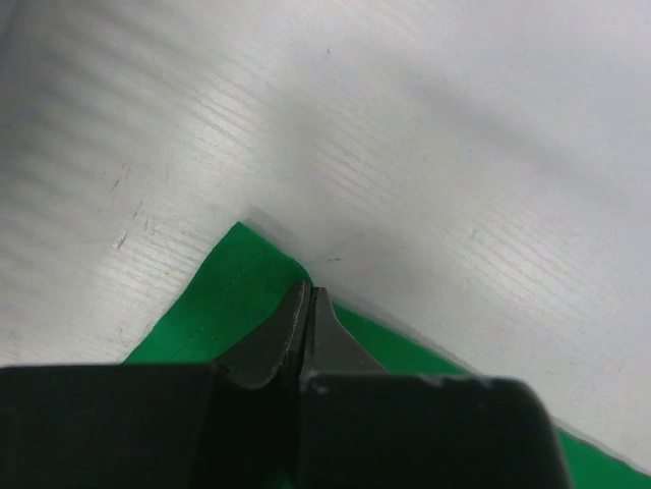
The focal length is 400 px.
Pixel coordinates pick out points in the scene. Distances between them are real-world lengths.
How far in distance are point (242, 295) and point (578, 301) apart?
15.1 cm

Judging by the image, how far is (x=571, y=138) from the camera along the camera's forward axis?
160 mm

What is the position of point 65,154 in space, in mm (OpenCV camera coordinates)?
(-95, -35, 145)

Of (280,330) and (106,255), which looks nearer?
(280,330)

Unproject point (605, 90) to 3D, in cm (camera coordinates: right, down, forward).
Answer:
(11.1, -6.3, 15.6)

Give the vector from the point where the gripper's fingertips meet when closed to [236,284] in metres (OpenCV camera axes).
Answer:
(-0.030, -0.003, 0.013)

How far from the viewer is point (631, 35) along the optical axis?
0.151m

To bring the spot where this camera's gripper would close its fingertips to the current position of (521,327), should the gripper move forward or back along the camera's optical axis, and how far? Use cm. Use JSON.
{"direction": "forward", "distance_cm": 3.3}

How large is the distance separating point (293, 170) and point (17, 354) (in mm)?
138

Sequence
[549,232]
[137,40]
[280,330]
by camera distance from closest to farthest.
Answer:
[280,330] → [137,40] → [549,232]

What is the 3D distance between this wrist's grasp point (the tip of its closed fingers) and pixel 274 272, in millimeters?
21

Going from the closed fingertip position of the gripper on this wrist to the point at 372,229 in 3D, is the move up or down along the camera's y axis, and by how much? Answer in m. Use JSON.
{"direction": "up", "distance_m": 0.025}

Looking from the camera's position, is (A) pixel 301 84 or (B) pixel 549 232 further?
(B) pixel 549 232

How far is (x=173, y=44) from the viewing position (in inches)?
5.45

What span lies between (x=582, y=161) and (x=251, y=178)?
0.135m

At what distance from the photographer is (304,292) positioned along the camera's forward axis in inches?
5.30

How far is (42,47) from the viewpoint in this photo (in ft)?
0.444

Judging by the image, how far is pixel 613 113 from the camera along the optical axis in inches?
6.25

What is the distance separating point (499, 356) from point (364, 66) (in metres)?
0.140

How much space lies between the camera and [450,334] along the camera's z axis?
0.180 meters

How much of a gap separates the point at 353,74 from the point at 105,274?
124mm

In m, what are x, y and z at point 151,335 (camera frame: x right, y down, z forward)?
(-0.072, 0.036, 0.166)

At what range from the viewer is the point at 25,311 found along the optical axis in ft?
0.526

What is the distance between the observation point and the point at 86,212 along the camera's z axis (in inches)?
5.97

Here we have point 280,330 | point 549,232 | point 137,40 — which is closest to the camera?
point 280,330

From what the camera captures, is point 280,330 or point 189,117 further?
point 189,117

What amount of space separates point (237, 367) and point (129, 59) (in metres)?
0.121
